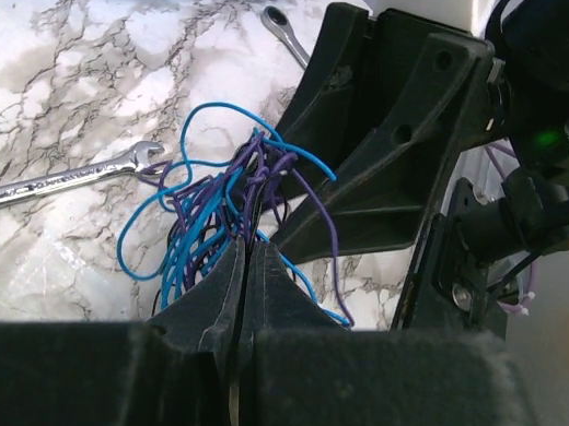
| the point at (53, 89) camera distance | 29 cm |
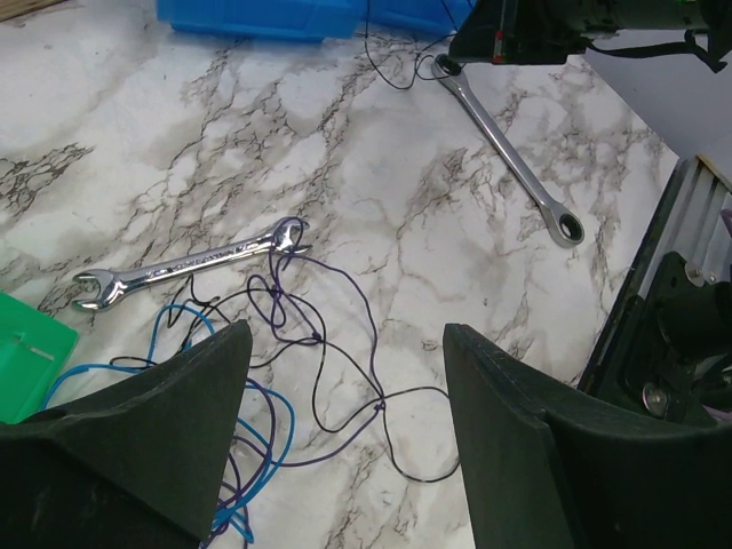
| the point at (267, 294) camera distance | 30 cm |
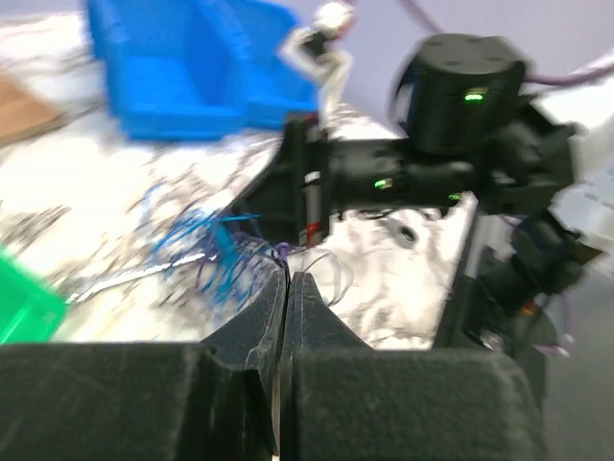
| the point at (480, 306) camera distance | 49 cm |
